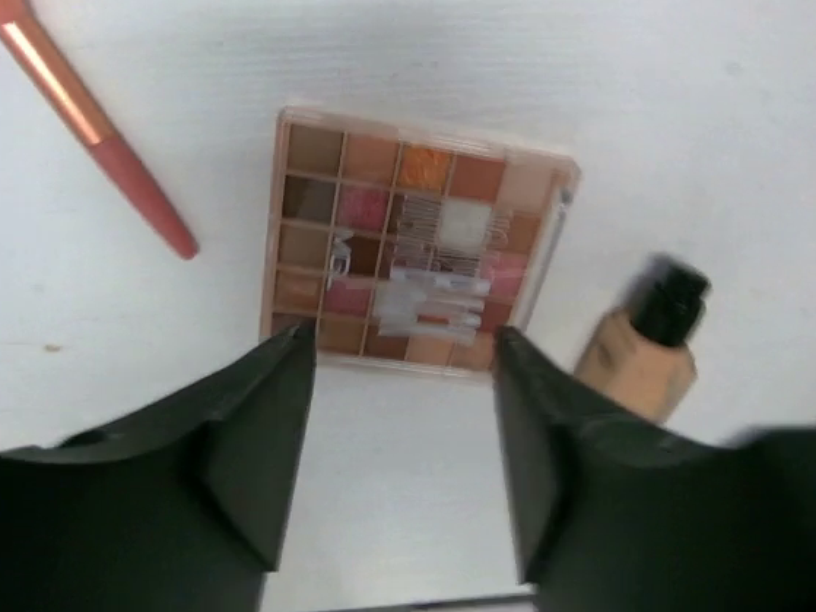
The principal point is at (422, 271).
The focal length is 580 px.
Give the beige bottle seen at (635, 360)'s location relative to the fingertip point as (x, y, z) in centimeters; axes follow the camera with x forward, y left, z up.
(7.2, -8.8, -1.8)
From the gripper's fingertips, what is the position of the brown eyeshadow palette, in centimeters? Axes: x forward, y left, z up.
(6.5, -0.2, 2.8)
